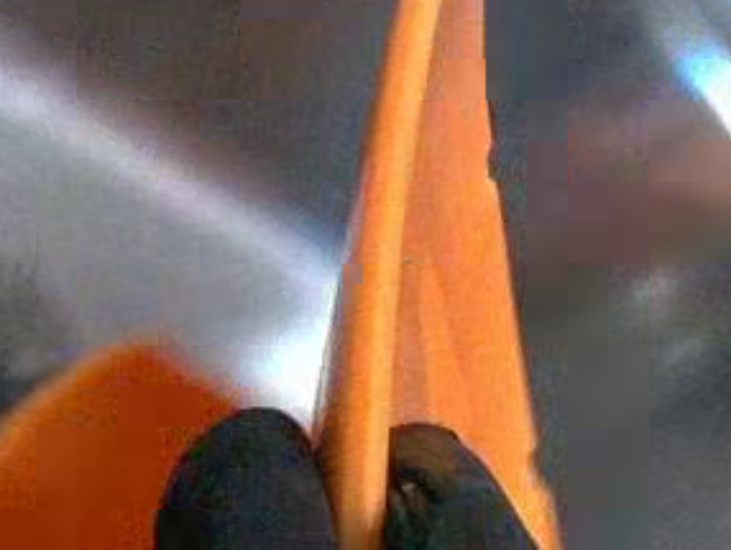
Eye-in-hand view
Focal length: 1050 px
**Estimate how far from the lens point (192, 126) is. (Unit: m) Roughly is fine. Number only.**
0.31

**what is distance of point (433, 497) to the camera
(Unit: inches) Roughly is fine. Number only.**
3

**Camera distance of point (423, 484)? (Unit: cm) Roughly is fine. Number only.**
8

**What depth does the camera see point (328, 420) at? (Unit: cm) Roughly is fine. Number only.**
9

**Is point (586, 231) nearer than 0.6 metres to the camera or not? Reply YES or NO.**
YES

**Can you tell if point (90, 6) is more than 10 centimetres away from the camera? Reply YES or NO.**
YES

